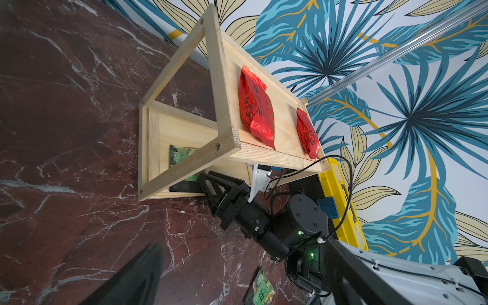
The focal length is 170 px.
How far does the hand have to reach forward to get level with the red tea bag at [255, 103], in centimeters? 14.6
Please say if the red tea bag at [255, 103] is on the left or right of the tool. right
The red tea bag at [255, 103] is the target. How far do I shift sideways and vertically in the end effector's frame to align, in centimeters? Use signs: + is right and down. [1.4, -4.4]
